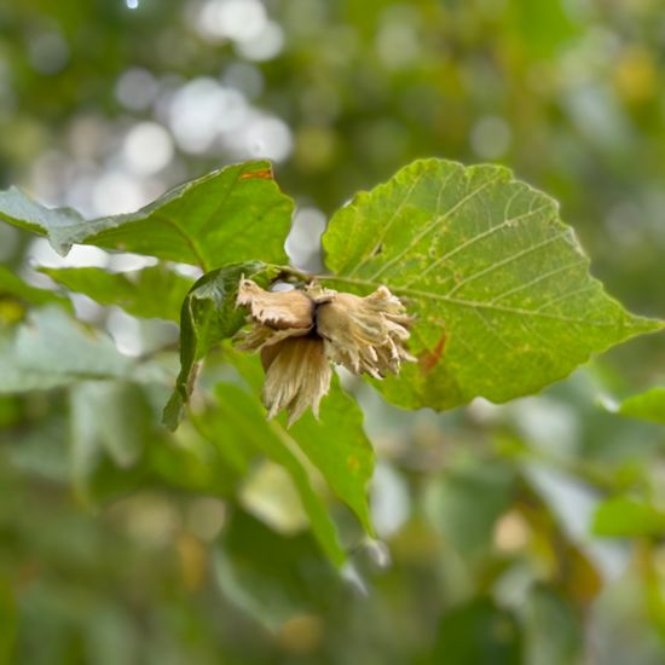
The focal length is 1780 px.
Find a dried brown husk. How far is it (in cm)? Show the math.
Location: (319, 340)
Opposite edges: (238, 347), (408, 329)
Apparent size = √((408 - 238)² + (347 - 329)²) = 171 px
Real size ≈ 4.5 cm
Distance = focal length × real size / apparent size = 1780 × 4.5 / 171 = 46.8 cm
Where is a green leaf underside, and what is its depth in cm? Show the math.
Location: (325, 439)
Opposite edges: (229, 347), (371, 533)
Apparent size = √((371 - 229)² + (533 - 347)²) = 234 px
Real size ≈ 7.0 cm
Distance = focal length × real size / apparent size = 1780 × 7.0 / 234 = 53.2 cm
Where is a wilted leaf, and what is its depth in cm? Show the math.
Location: (209, 323)
Opposite edges: (163, 421), (241, 264)
Apparent size = √((241 - 163)² + (421 - 264)²) = 175 px
Real size ≈ 4.6 cm
Distance = focal length × real size / apparent size = 1780 × 4.6 / 175 = 46.8 cm
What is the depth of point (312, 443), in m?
0.528
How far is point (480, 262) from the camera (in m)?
0.512
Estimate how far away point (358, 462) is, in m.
0.530
